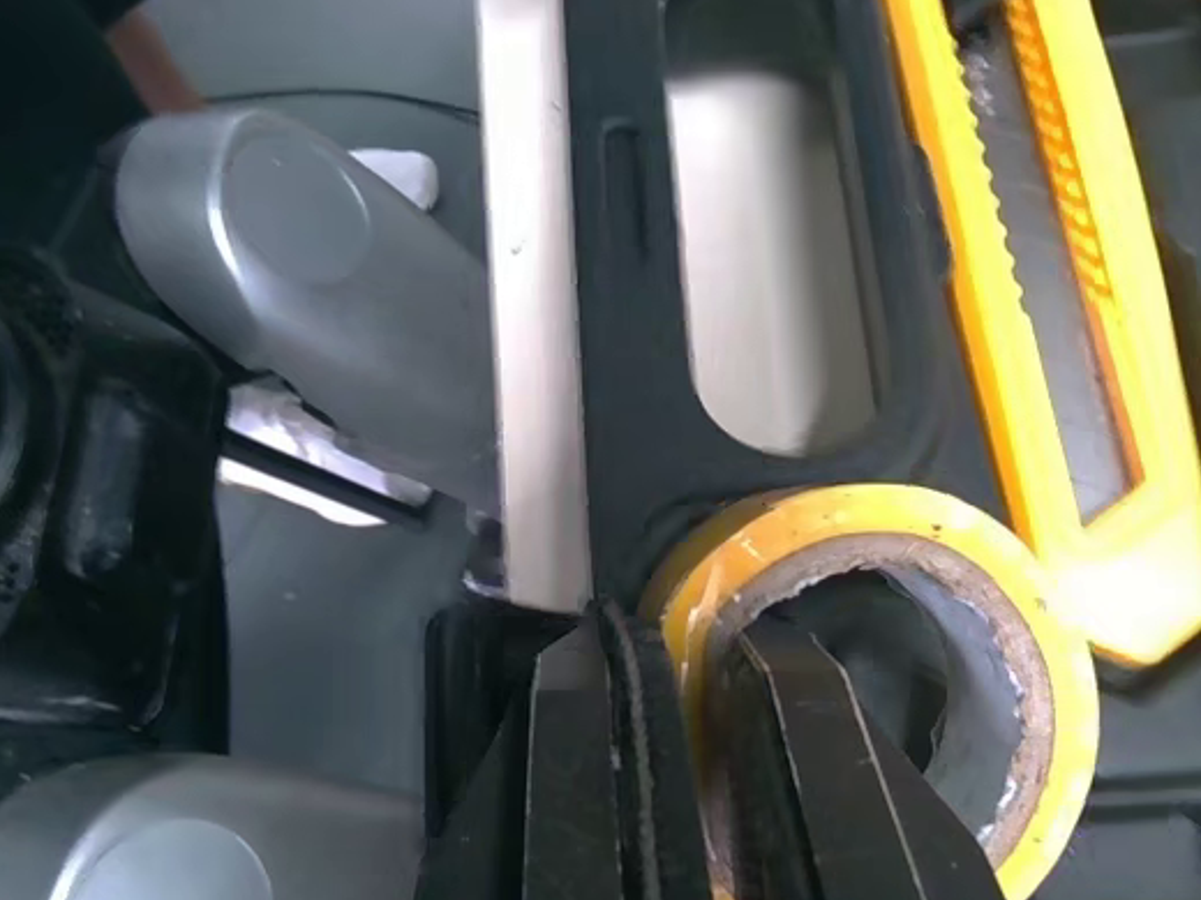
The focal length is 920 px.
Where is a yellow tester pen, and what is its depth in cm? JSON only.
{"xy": [1079, 381], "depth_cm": 12.7}
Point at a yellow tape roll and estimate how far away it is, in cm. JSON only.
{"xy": [756, 555], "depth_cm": 9.1}
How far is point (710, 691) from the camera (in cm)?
9.0
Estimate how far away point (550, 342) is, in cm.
14.5
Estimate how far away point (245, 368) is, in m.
0.324
